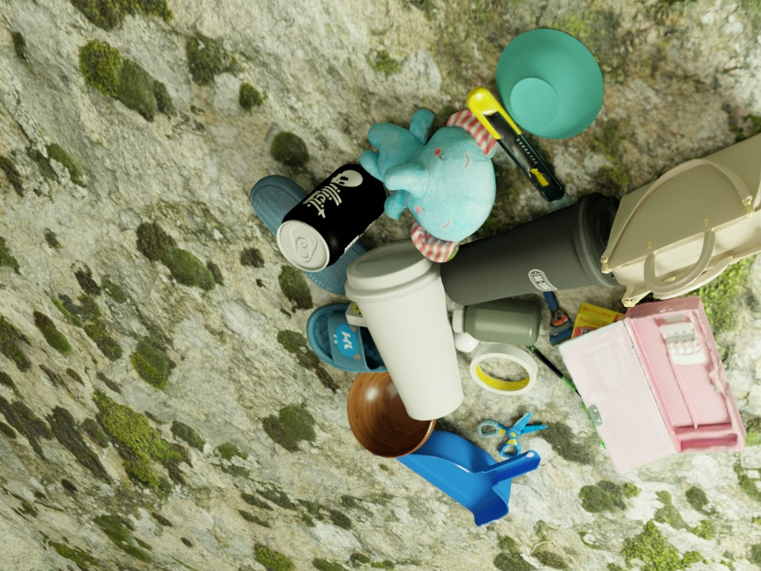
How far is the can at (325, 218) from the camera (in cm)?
99.0
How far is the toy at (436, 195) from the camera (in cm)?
92.7
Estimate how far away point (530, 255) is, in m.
0.88
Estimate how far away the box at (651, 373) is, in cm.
98.7
